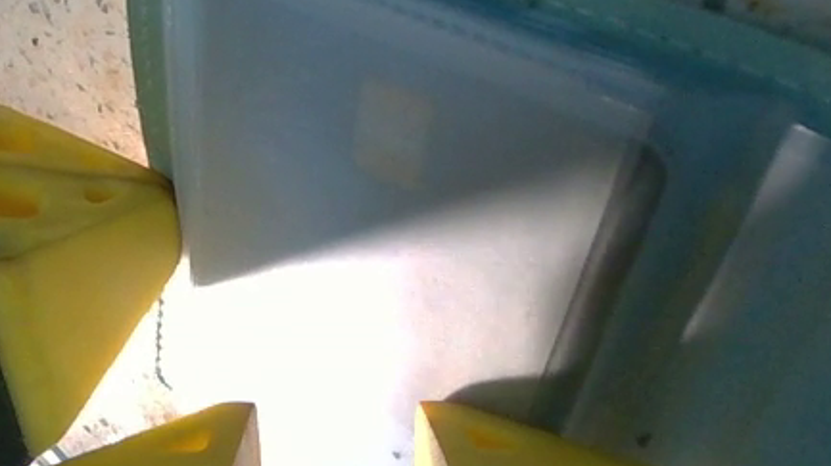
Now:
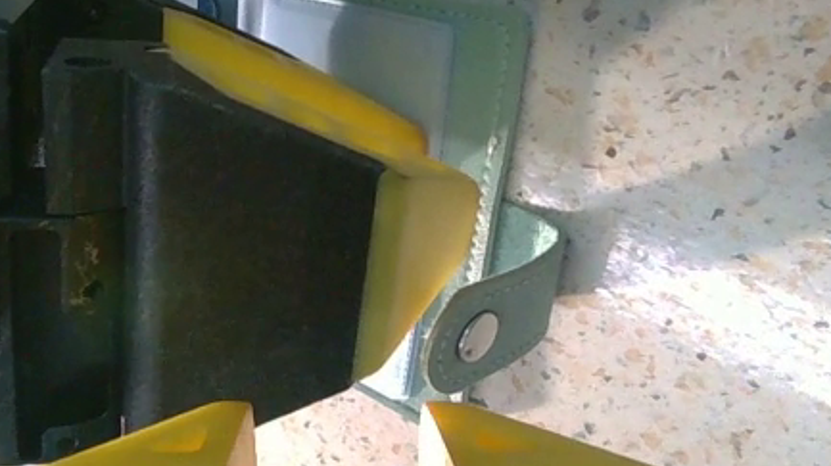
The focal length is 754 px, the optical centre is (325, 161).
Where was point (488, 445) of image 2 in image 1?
on the gripper
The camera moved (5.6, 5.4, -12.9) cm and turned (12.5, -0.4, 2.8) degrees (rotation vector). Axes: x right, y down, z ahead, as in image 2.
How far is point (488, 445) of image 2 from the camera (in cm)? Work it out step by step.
In image 1: it moves with the camera, so can't triangulate
Depth ≈ 7.6 cm
